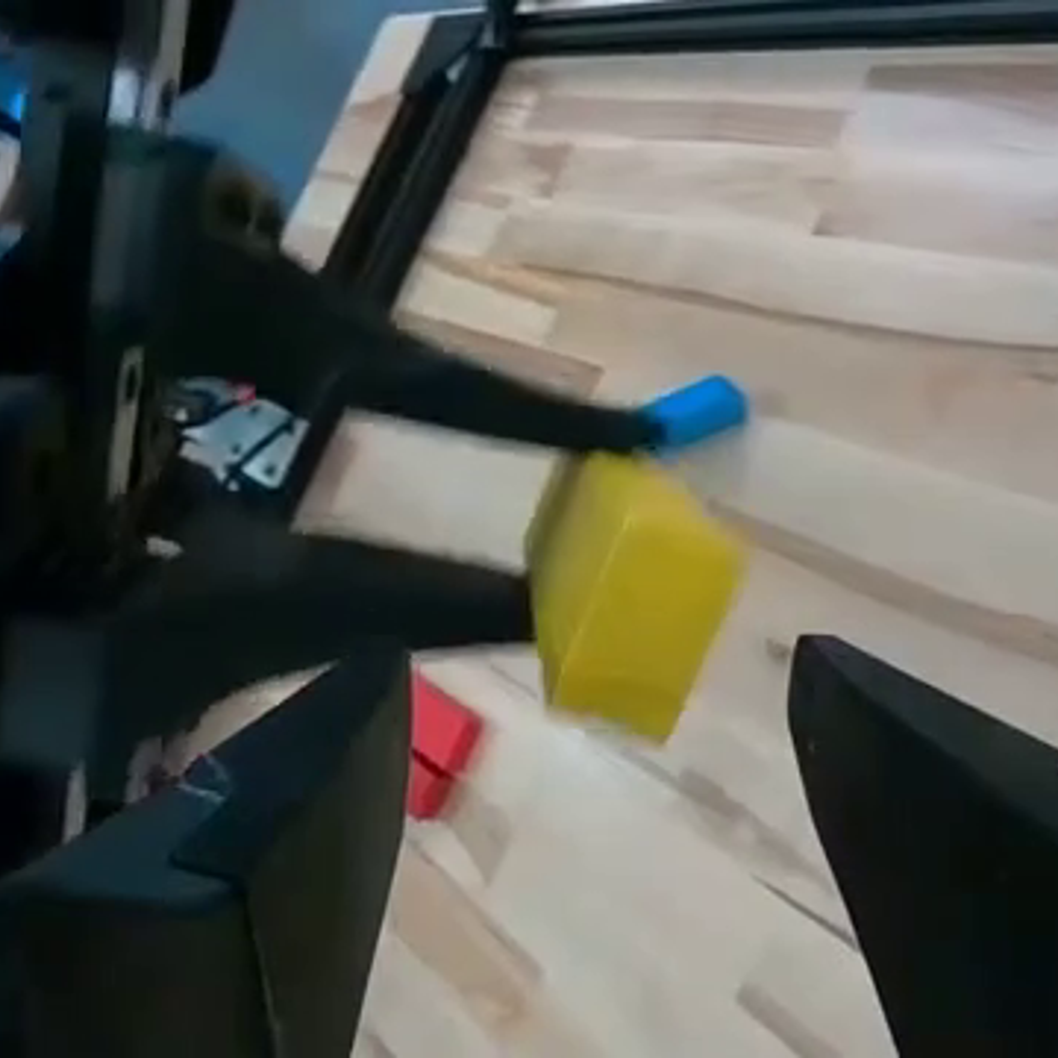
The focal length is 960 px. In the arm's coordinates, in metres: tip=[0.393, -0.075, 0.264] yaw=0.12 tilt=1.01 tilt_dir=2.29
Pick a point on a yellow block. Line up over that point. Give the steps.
Yellow block: at (633, 559)
Where the gripper would land: (634, 687)
Offset right in the image ≈ 0.006 m
Offset up in the image ≈ 0.012 m
Image right, in the arm's axes = (cos(yaw), sin(yaw)) = (cos(0.12), sin(0.12)) = (0.993, 0.120)
Image up, in the arm's axes = (-sin(yaw), cos(yaw)) = (-0.120, 0.993)
Move = offset right × image right + offset up × image up = 0.006 × (0.993, 0.120) + 0.012 × (-0.120, 0.993) = (0.005, 0.013) m
Goal = tip + move = (0.393, -0.075) + (0.005, 0.013) = (0.398, -0.062) m
Length of the move = √(0.005² + 0.013²) = 0.014 m
Lined up already (within 0.02 m)? 0.014 < 0.02, so yes
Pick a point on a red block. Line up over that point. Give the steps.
Red block: at (451, 724)
Where the gripper would land: (634, 687)
Offset right in the image ≈ -0.289 m
Offset up in the image ≈ 0.074 m (as if seen from straight overhead; perspective puts the point's pixel below the landing spot)
Image right, in the arm's axes = (cos(yaw), sin(yaw)) = (cos(0.12), sin(0.12)) = (0.993, 0.120)
Image up, in the arm's axes = (-sin(yaw), cos(yaw)) = (-0.120, 0.993)
Move = offset right × image right + offset up × image up = -0.289 × (0.993, 0.120) + 0.074 × (-0.120, 0.993) = (-0.296, 0.039) m
Goal = tip + move = (0.393, -0.075) + (-0.296, 0.039) = (0.097, -0.036) m
Length of the move = √((-0.296)² + 0.039²) = 0.299 m
Lined up already (within 0.02 m)? 0.299 ≥ 0.02, so no
